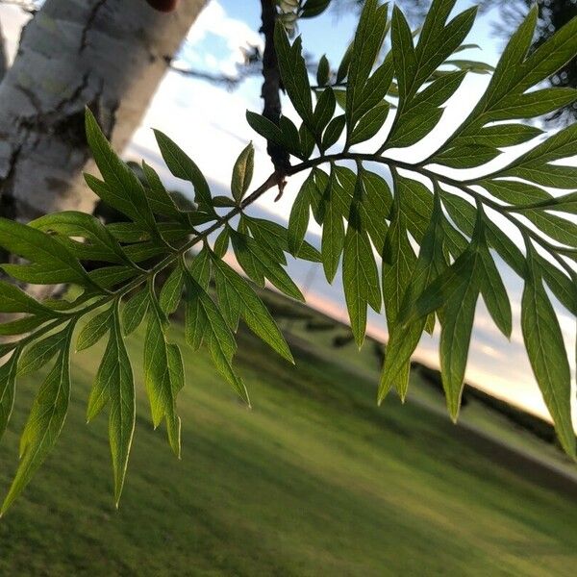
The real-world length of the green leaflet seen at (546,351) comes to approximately 7.0 cm.
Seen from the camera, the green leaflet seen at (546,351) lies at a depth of 30.5 cm.
